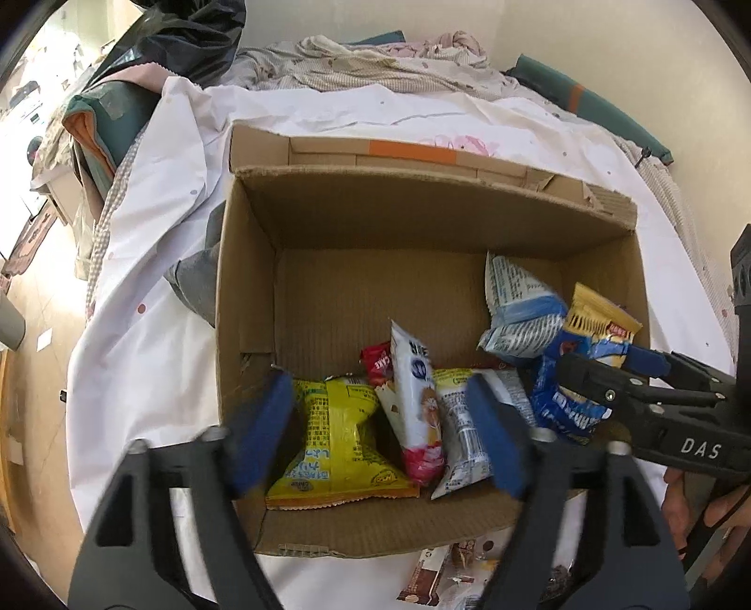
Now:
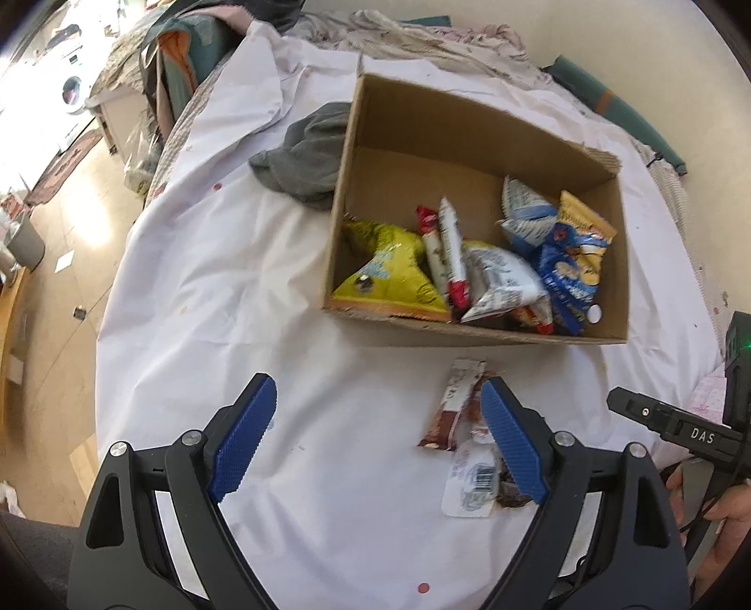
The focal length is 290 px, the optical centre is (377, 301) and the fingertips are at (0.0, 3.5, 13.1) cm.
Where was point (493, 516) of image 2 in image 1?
out of view
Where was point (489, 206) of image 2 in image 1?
[469, 301]
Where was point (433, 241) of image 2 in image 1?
[389, 395]
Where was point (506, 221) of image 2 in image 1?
[492, 336]
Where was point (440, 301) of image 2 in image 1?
[402, 481]
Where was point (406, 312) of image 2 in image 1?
[361, 496]
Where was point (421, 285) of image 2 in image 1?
[373, 475]
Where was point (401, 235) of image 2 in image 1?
[339, 411]
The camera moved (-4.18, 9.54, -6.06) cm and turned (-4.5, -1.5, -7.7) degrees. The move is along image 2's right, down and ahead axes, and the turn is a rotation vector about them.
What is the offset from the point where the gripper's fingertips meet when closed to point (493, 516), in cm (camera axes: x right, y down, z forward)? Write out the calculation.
In image 1: out of view, so can't triangulate
Depth by eye ≈ 18.0 cm
Right of the camera ≈ 9.8 cm
Down from the camera ≈ 18.3 cm
Offset = (right, down, depth) - fingertips = (9.8, 18.3, 18.0) - (0.0, 3.5, 13.1) = (9.8, 14.8, 4.9) cm
Would the fingertips close on that exact spot? no
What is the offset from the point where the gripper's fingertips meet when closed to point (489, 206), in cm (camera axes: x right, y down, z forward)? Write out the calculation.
In image 1: (469, 301)
Lens distortion: too large to triangulate
Depth by eye ≈ 28.7 cm
Right of the camera ≈ 12.3 cm
Down from the camera ≈ -10.3 cm
Offset = (right, down, depth) - fingertips = (12.3, -10.3, 28.7) - (0.0, 3.5, 13.1) = (12.3, -13.8, 15.6) cm
Would the fingertips close on that exact spot? no
